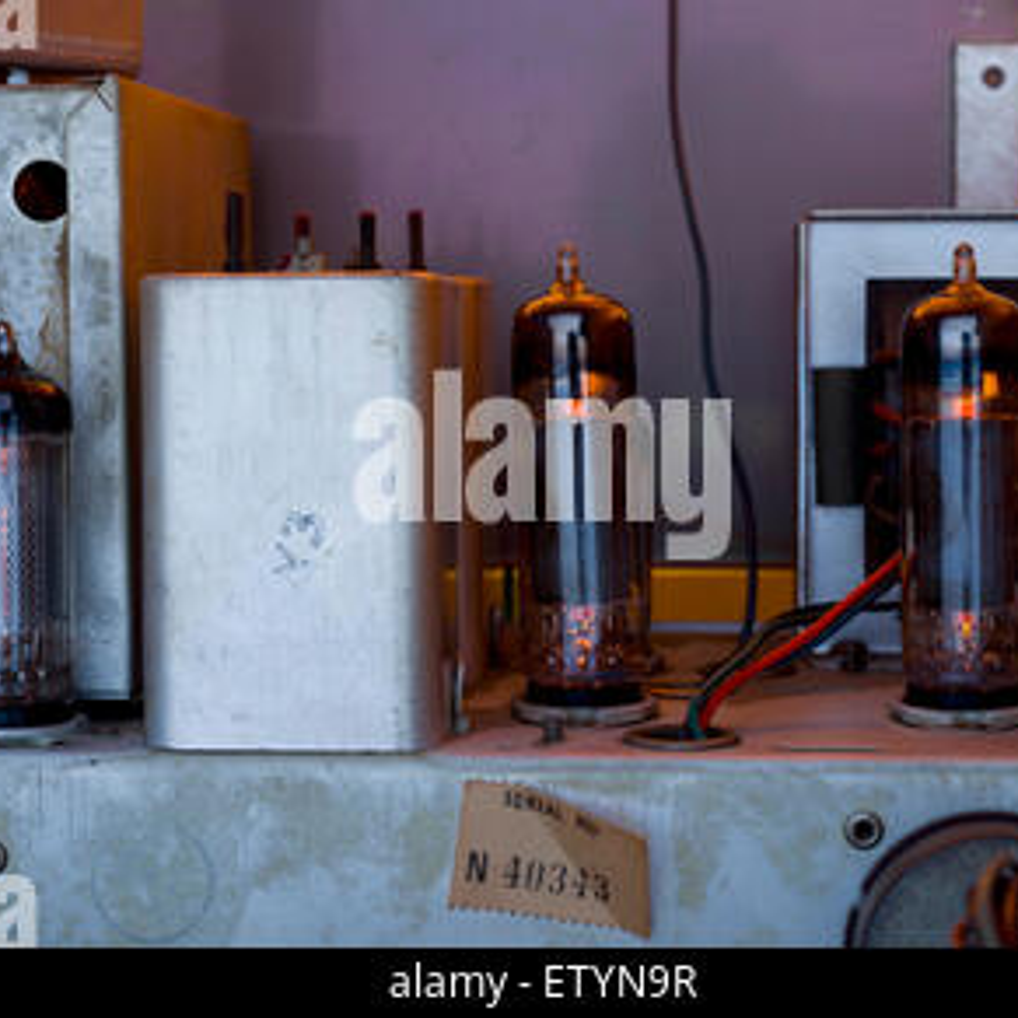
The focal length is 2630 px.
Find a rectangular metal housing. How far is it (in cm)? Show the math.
Pixel: (295, 519)
Edge pixels: (299, 278), (302, 750)
Size in the image = √((302 - 299)² + (750 - 278)²) = 472 px
Physical size ≈ 7.5 cm
Distance = focal length · physical size / size in the image = 2630 · 7.5 / 472 = 41.8 cm
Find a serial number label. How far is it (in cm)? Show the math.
Pixel: (547, 862)
Edge pixels: (460, 834), (648, 893)
Size in the image = √((648 - 460)² + (893 - 834)²) = 197 px
Physical size ≈ 3.1 cm
Distance = focal length · physical size / size in the image = 2630 · 3.1 / 197 = 41.4 cm
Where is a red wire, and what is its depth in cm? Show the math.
Pixel: (799, 641)
Edge pixels: (701, 715), (900, 561)
Size in the image = √((900 - 701)² + (715 - 561)²) = 252 px
Physical size ≈ 4.2 cm
Distance = focal length · physical size / size in the image = 2630 · 4.2 / 252 = 43.8 cm
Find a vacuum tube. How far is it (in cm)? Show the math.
Pixel: (967, 509)
Edge pixels: (963, 246), (967, 725)
Size in the image = √((967 - 963)² + (725 - 246)²) = 479 px
Physical size ≈ 8.1 cm
Distance = focal length · physical size / size in the image = 2630 · 8.1 / 479 = 44.5 cm
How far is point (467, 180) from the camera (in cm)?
56.3
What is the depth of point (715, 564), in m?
0.56
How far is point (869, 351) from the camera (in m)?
0.49
